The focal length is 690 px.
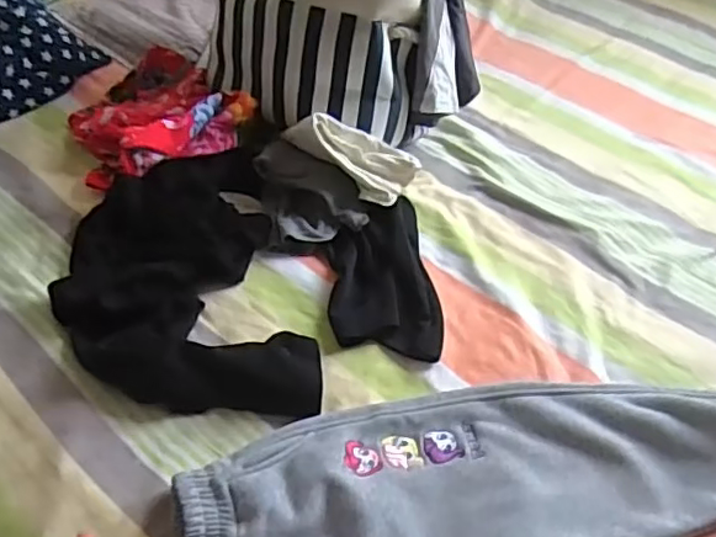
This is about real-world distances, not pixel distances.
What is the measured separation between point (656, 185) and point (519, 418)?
508 millimetres

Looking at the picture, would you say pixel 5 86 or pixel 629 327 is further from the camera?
pixel 5 86

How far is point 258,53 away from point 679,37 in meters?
0.858

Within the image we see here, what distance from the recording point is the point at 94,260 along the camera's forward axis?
0.788 m

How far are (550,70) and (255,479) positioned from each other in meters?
0.926

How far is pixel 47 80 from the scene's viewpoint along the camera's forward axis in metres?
1.046

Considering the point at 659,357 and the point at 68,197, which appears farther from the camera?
the point at 68,197

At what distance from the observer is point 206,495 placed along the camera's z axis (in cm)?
61.0

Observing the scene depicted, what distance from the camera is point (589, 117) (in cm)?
109.2

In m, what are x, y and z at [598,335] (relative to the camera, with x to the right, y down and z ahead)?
(0.278, 0.078, 0.789)

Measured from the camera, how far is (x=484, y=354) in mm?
762

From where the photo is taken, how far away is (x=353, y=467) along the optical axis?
2.113 ft

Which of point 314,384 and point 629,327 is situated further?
point 629,327

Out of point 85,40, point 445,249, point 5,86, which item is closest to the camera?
point 445,249

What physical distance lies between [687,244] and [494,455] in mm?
437

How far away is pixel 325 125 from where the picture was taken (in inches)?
33.19

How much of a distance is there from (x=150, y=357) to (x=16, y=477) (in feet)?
0.511

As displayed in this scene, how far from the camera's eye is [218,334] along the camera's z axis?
2.520ft

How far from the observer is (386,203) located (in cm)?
88.0

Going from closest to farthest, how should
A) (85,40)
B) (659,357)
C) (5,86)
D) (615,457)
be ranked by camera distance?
(615,457), (659,357), (5,86), (85,40)

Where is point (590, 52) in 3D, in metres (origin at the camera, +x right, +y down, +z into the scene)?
(0.429, -0.399, 1.259)

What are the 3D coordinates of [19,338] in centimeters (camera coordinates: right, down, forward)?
(-35.8, 7.4, 74.2)

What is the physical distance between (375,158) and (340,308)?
206 mm
